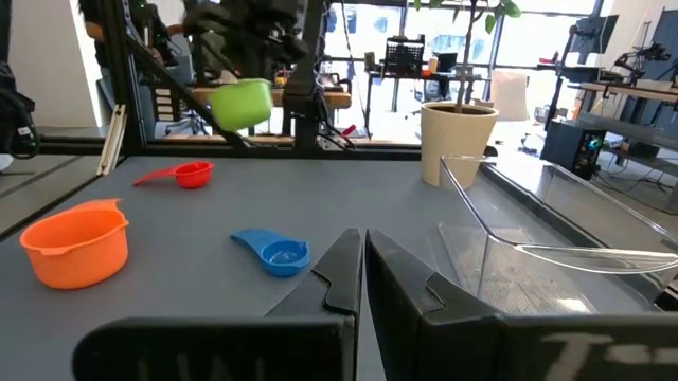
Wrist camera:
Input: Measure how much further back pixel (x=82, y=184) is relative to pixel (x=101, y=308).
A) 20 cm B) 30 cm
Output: B
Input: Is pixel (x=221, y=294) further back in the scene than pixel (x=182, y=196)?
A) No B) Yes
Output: A
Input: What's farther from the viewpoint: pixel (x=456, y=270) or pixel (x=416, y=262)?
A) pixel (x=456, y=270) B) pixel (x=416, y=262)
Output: A
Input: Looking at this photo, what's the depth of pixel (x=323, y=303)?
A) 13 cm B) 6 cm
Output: B
